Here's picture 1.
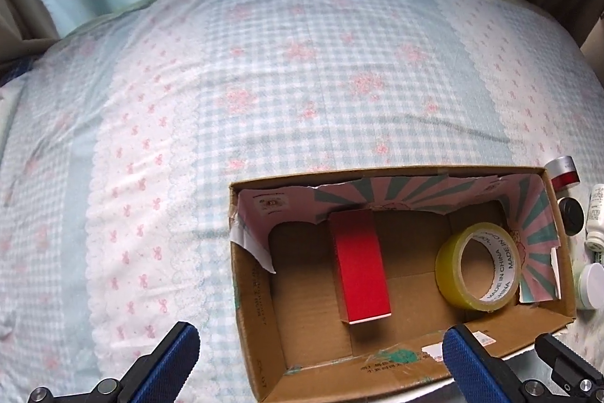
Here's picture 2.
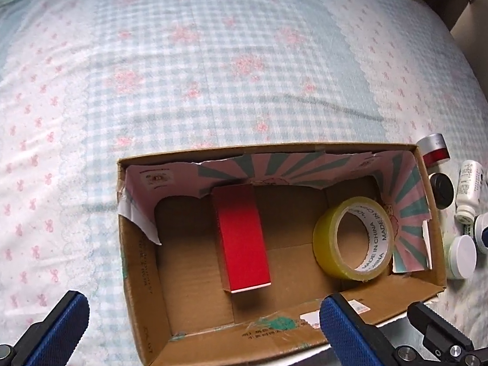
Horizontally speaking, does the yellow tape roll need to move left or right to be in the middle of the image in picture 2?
Left
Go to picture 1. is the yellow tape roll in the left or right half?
Right
